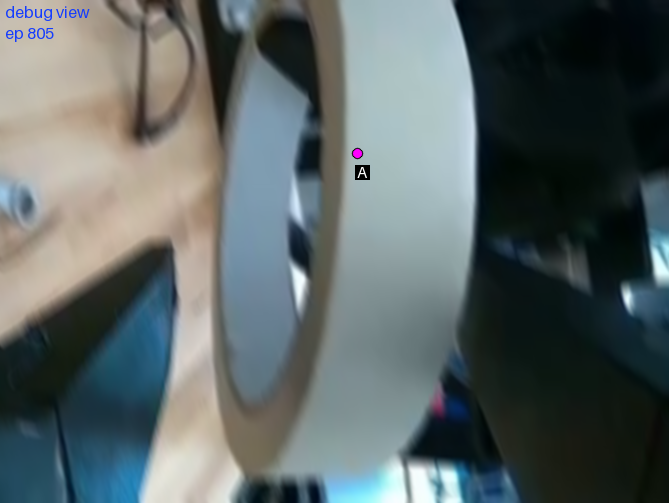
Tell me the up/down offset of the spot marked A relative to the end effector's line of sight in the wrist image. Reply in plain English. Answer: The gripper's vertical error to the spot marked A, expressed in its own frame, is 1.1 inches up.
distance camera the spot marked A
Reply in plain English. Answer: The spot marked A has a depth from the camera of 3.2 inches.
